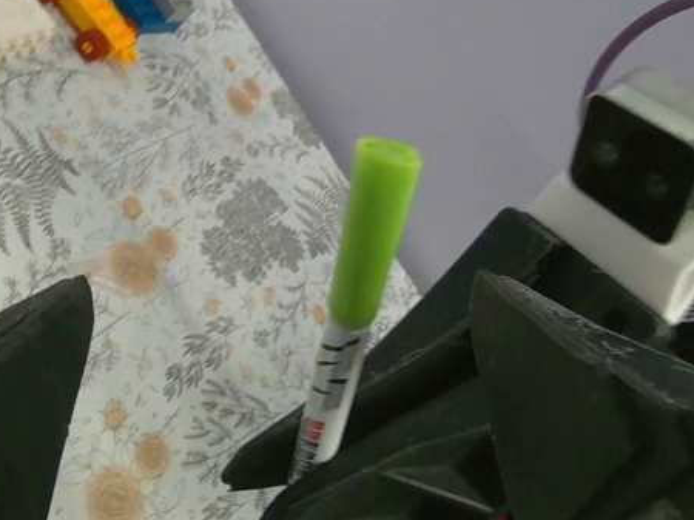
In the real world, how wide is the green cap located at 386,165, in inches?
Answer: I'd say 0.4 in.
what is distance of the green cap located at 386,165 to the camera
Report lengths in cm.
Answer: Looks like 11.4 cm.
